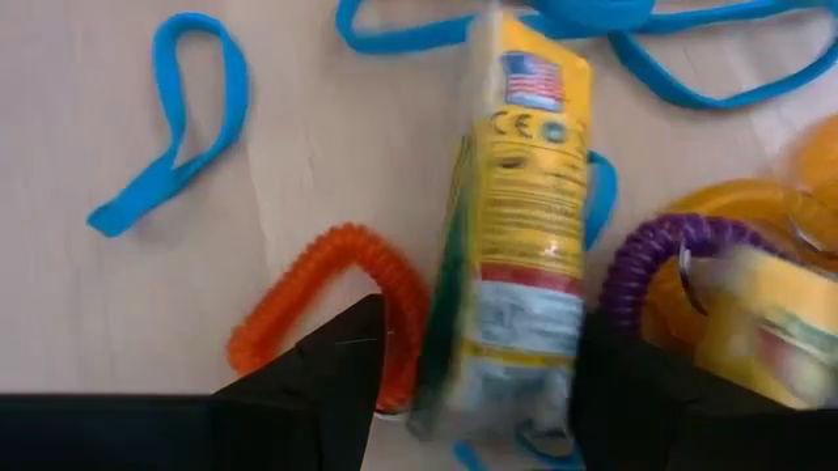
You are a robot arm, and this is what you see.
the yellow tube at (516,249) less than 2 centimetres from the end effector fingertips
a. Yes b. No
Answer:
b. No
